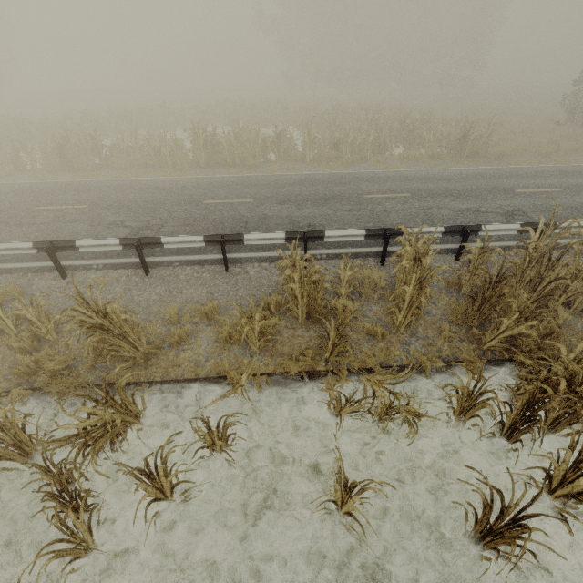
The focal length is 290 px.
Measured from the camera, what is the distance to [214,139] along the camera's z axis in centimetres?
1561

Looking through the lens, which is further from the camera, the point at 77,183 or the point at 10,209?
the point at 77,183

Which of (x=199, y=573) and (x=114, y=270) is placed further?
(x=114, y=270)

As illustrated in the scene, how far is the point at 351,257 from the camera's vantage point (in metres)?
7.86

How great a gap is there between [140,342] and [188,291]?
2.01 meters

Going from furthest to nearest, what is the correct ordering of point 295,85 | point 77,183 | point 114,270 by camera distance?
point 295,85 > point 77,183 > point 114,270

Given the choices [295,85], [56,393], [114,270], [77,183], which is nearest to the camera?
[56,393]

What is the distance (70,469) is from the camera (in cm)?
373

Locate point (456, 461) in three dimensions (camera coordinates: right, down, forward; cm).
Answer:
(262, 269, 462)

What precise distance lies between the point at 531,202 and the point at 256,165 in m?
11.6

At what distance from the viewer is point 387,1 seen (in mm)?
34375

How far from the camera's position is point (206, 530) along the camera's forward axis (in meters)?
3.97

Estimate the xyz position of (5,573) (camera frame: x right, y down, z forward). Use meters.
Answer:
(-3.58, 3.54, 3.66)

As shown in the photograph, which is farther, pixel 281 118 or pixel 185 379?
pixel 281 118

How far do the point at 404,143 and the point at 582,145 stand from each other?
10864 millimetres

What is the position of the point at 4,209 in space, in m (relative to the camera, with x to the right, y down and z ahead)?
(-10.08, -2.89, 10.22)

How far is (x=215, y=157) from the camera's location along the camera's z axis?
15570 millimetres

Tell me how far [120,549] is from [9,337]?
4.44 meters

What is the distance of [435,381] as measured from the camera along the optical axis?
5332 mm

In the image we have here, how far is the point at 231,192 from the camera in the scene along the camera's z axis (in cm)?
1130
